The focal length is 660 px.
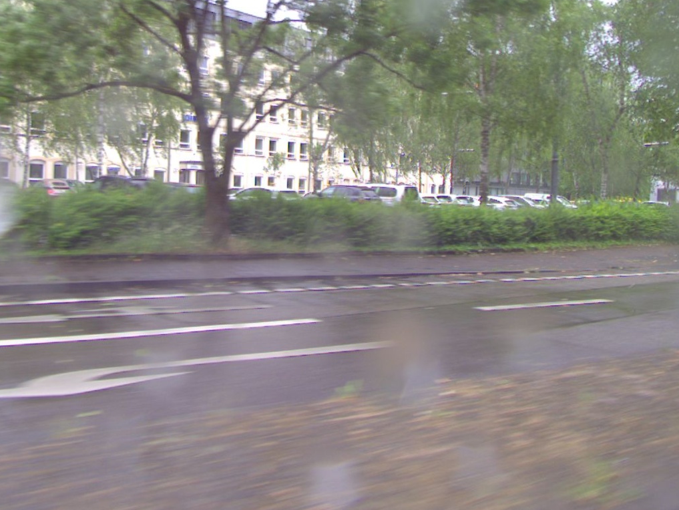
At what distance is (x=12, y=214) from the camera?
40.4 ft

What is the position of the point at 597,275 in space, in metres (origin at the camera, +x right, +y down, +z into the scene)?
(5.25, 0.36, 14.42)

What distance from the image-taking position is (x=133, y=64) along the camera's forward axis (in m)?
12.5

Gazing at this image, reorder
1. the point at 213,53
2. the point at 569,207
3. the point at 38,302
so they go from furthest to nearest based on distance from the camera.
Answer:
the point at 569,207 > the point at 213,53 > the point at 38,302

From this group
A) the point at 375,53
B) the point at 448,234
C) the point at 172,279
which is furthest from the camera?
the point at 448,234

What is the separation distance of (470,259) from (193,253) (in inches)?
282

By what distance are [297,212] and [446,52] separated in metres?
5.29

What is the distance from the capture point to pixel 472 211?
2100 cm

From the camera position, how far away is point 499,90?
84.5 ft

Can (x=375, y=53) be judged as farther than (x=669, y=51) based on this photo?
No

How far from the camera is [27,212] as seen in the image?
12.6 meters

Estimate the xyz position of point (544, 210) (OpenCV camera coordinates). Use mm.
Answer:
(6830, -1478, 23244)

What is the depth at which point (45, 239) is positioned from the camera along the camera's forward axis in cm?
1269

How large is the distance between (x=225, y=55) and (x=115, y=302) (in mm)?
6325

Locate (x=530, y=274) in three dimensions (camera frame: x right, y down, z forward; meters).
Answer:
(3.86, 0.36, 14.21)

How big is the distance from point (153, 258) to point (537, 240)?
1442 centimetres

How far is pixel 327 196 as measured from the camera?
17066 mm

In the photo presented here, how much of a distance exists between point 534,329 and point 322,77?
418 inches

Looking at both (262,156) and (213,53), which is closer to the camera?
(213,53)

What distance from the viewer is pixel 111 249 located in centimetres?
1306

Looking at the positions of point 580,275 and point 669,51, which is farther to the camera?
point 669,51

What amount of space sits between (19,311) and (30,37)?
17.2ft

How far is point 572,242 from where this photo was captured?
23459 millimetres
